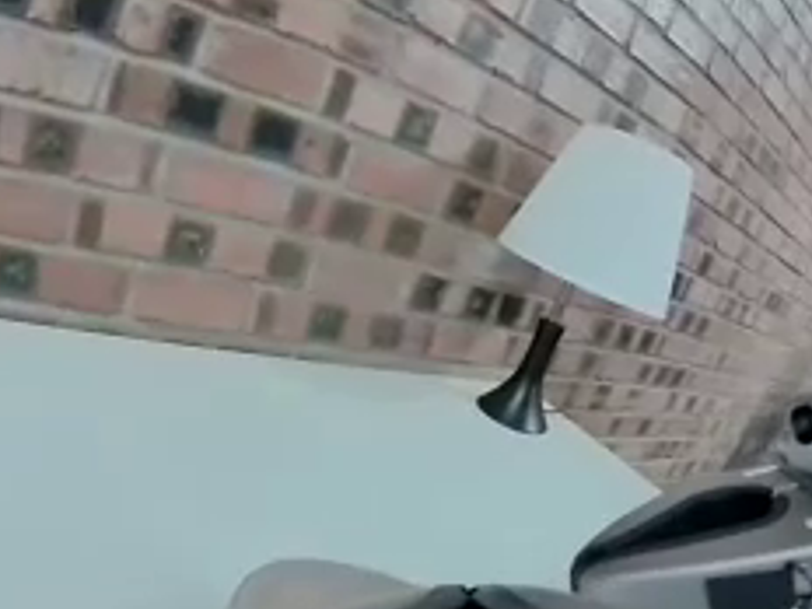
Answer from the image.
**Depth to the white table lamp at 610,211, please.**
approx. 20.9 inches

